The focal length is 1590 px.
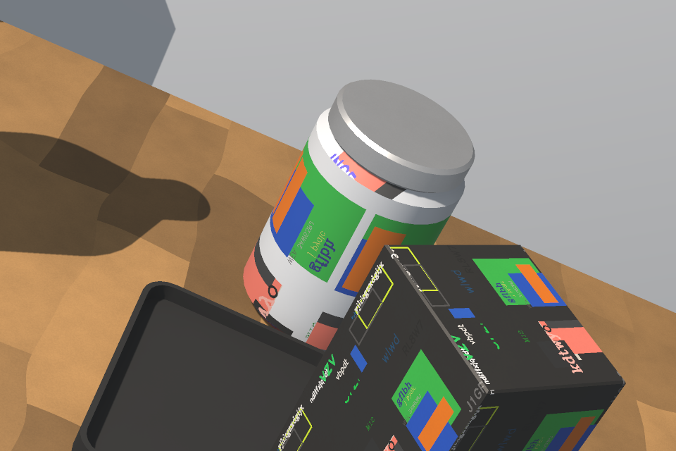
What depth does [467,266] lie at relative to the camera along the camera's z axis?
577mm

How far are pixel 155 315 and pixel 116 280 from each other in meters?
0.030

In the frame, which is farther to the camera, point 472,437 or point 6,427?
point 6,427

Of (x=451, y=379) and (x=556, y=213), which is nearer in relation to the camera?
(x=451, y=379)

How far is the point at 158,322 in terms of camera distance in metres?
0.782

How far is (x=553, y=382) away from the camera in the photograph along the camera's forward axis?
54.2 cm

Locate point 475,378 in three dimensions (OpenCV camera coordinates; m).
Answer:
(0.046, 0.051, 0.527)

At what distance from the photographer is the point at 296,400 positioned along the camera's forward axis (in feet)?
2.556

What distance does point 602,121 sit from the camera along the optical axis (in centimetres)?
101.9

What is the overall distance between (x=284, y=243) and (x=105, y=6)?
11.36 inches

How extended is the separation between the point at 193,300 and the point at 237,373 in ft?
0.153

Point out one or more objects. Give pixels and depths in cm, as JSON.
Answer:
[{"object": "jar", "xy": [355, 204], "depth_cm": 76.5}]

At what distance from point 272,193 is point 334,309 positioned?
0.460 ft

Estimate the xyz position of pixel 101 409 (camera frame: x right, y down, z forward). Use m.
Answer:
(-0.107, 0.083, 0.718)

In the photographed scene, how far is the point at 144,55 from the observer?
1029 mm

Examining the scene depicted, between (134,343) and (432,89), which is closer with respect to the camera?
(134,343)

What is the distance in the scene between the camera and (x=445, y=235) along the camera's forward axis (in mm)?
962

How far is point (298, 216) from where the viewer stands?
31.03 inches
